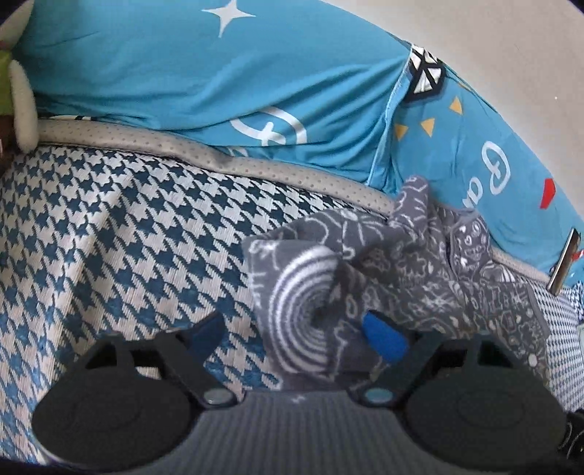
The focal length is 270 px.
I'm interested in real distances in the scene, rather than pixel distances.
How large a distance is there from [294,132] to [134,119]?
159 mm

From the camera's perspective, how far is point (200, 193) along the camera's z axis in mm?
207

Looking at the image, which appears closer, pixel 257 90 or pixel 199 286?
pixel 199 286

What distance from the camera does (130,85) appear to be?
18.8 cm

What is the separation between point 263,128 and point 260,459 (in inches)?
9.78

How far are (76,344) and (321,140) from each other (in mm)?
257

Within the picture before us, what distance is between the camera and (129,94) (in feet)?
0.632

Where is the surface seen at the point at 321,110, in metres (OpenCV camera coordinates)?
(0.021, -0.128, 0.225)

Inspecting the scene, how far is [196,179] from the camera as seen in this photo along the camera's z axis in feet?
0.707

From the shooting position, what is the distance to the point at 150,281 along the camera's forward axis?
0.157 metres

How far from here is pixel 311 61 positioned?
0.655ft

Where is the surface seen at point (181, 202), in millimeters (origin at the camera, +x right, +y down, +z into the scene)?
(-90, -37, 195)

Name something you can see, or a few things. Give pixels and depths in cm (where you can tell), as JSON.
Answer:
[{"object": "bright blue quilt", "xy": [183, 73], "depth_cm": 19.2}, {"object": "blue-and-white houndstooth bedcover", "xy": [110, 227], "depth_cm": 15.8}, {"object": "stuffed rabbit", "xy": [22, 99]}]

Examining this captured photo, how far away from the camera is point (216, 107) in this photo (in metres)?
0.217

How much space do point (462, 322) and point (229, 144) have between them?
0.881 ft

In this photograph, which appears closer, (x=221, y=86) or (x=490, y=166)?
(x=221, y=86)

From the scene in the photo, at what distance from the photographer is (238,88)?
0.683ft
